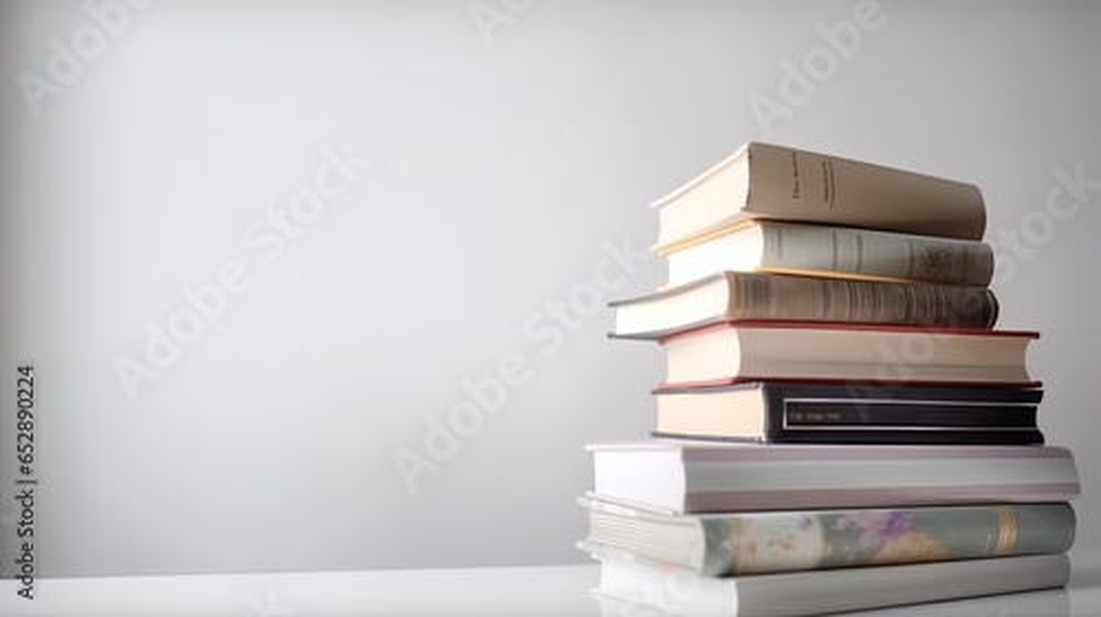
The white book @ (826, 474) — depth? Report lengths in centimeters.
101.5 centimeters, roughly.

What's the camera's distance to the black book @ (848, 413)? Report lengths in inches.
Somewhere near 41.3 inches.

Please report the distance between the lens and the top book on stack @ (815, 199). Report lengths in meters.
About 1.061 meters.

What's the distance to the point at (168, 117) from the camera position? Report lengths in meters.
Its depth is about 1.422 meters.

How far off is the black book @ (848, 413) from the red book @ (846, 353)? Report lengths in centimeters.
Straight line: 3.7 centimeters.

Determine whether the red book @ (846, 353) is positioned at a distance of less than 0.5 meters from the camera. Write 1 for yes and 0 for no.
0

